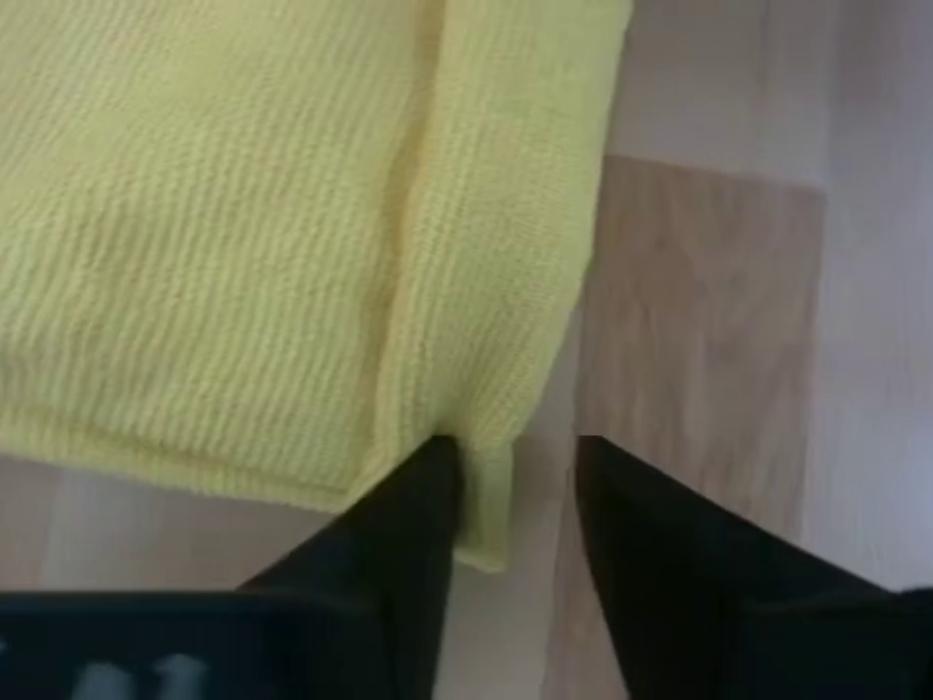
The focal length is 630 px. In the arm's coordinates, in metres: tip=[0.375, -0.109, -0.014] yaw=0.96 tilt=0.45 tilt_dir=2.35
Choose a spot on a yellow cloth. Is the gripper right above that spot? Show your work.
Yellow cloth: pixel (208, 214)
Spot straight below the gripper: (509, 465)
Offset right in the picture ≈ -0.049 m
Offset up in the picture ≈ 0.041 m
Picture right, in the arm's axes = (cos(yaw), sin(yaw)) = (cos(0.96), sin(0.96)) = (0.574, 0.819)
Picture up, in the arm's axes = (-sin(yaw), cos(yaw)) = (-0.819, 0.574)
Move = offset right × picture right + offset up × picture up = -0.049 × (0.574, 0.819) + 0.041 × (-0.819, 0.574) = (-0.062, -0.017) m
Goal = tip + move = (0.375, -0.109) + (-0.062, -0.017) = (0.313, -0.126) m
Length of the move = √((-0.062)² + (-0.017)²) = 0.064 m
Lined up (within 0.02 m)? 0.064 ≥ 0.02, so no
